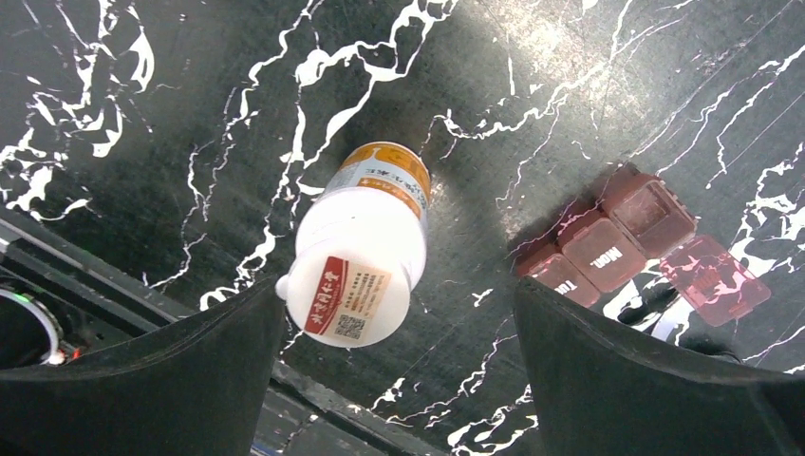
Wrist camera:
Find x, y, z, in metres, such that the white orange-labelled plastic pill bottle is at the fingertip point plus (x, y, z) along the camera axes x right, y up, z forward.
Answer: (-0.012, 0.012, -0.025)
